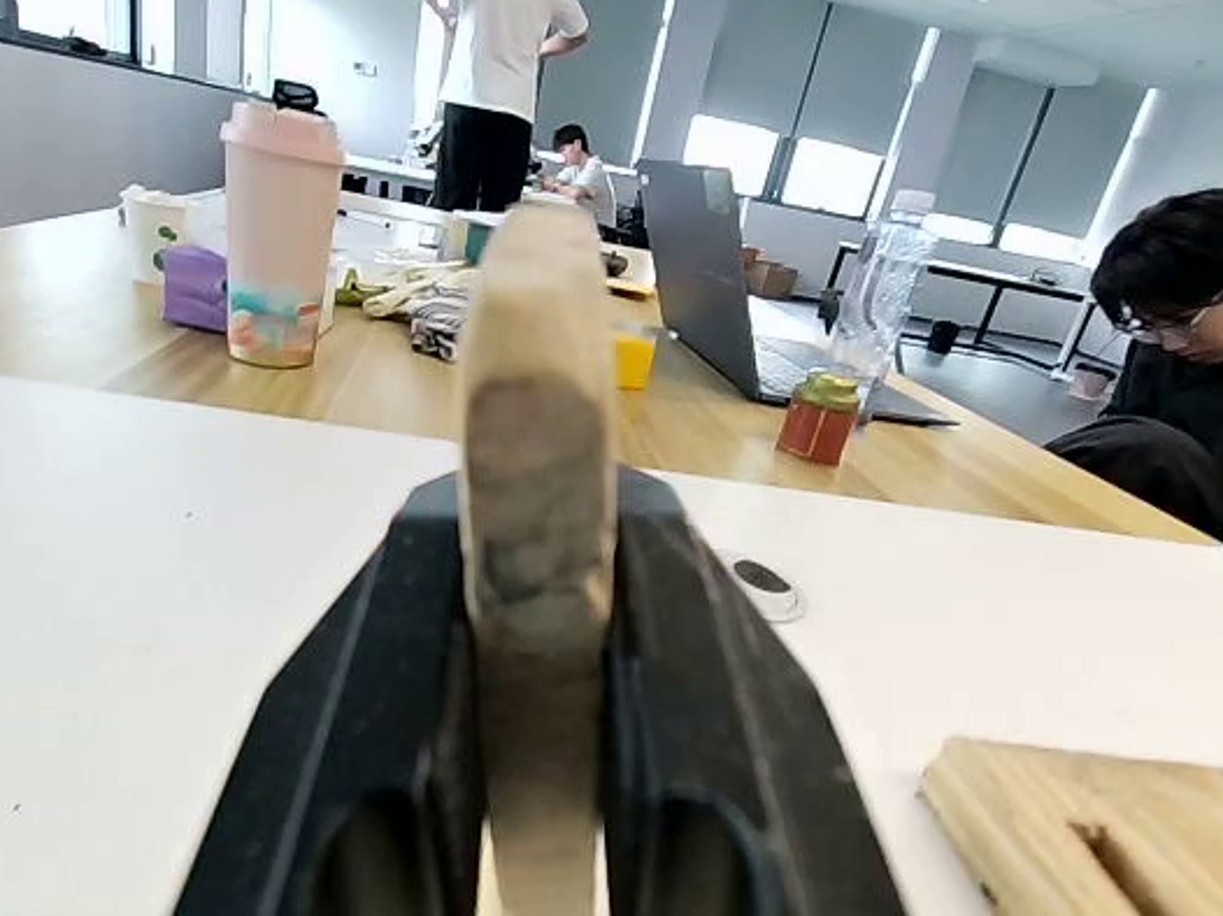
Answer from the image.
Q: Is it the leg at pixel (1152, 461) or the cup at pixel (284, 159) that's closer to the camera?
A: cup
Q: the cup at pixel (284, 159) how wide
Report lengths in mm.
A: 72
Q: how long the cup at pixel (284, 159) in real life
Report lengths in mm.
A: 179
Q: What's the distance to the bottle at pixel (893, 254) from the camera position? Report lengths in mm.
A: 626
